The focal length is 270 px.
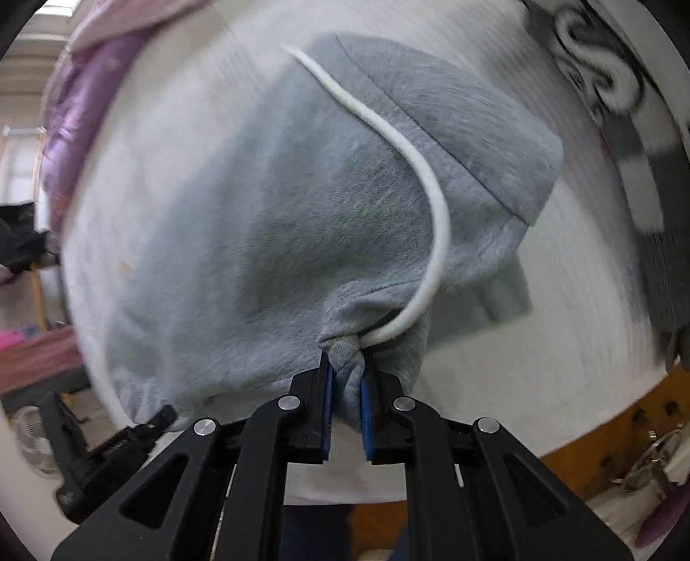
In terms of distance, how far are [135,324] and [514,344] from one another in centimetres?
29.6

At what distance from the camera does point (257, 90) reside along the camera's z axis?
0.650ft

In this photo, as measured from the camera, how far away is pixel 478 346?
0.525 ft

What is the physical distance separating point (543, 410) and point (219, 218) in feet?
0.840

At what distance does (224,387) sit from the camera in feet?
0.491

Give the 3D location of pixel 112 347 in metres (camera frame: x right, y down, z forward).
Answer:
(-0.243, 0.069, 0.199)

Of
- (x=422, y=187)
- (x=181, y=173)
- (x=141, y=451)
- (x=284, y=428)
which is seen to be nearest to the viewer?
(x=284, y=428)

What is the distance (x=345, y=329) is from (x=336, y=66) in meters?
0.137

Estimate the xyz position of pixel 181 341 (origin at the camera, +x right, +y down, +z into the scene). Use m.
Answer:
(-0.113, 0.042, 0.161)

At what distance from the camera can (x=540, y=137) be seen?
0.291 feet

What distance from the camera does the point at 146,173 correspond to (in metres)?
0.277

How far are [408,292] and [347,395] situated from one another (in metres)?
0.046

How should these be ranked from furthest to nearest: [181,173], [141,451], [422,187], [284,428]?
[181,173] → [141,451] → [422,187] → [284,428]

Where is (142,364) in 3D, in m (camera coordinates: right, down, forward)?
(-0.184, 0.076, 0.188)

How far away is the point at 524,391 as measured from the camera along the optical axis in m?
0.150

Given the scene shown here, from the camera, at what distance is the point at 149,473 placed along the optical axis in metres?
0.043

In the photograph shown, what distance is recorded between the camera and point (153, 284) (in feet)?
0.559

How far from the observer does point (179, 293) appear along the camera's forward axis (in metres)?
0.159

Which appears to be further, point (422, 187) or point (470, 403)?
point (470, 403)

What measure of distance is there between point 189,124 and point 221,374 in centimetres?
27.4

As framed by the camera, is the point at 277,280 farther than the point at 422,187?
Yes

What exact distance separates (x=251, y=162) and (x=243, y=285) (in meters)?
0.068

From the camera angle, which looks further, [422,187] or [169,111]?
[169,111]
